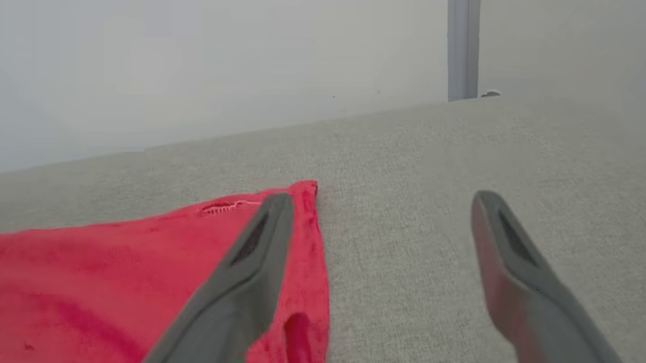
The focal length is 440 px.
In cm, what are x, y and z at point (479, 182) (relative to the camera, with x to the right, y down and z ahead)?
(11.6, 0.1, 31.8)

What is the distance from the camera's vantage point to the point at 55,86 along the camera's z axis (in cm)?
58.0

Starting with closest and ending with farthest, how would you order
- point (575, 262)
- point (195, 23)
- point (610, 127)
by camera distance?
point (575, 262) → point (610, 127) → point (195, 23)

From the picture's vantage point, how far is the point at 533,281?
3.15 inches

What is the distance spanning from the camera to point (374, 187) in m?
0.331

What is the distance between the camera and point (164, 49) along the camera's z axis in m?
0.565

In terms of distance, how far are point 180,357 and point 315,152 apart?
1.048ft

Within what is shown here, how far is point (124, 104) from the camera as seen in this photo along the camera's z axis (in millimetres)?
603

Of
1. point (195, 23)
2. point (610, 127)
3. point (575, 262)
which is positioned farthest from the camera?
point (195, 23)

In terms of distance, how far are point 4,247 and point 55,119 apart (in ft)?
1.110

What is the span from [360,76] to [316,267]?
1.304ft

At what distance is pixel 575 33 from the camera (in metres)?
0.606

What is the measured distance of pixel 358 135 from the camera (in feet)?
1.304

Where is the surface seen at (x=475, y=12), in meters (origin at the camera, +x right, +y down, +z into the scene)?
(0.211, -0.234, 0.570)

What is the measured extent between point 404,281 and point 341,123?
20.3 centimetres

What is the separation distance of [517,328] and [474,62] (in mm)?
602

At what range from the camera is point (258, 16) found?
1.809 ft

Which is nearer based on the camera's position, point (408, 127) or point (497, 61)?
point (408, 127)

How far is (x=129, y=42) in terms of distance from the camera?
21.87 inches

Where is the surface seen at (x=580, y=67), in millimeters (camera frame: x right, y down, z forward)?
(408, -179, 640)

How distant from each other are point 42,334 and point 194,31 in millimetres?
399

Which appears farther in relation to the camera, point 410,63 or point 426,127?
point 410,63

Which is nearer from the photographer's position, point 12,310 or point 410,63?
point 12,310
